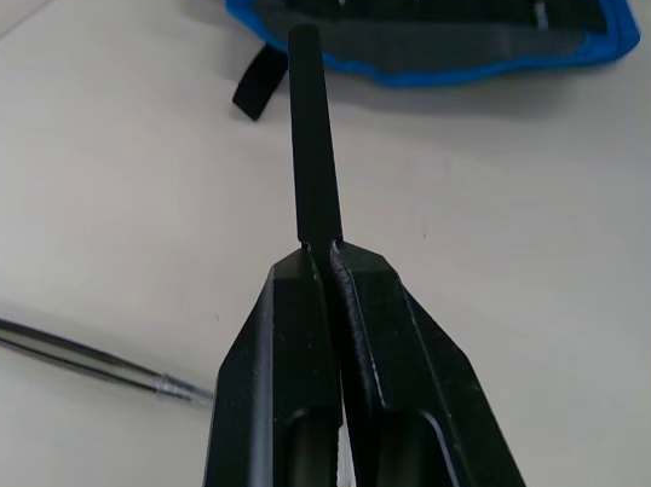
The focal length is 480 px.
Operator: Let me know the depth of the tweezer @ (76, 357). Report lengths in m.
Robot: 0.145 m
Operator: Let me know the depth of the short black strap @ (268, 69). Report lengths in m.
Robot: 0.208 m
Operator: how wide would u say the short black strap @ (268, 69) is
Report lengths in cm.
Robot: 1.5 cm
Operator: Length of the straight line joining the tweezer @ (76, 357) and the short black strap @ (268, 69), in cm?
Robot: 13.6 cm
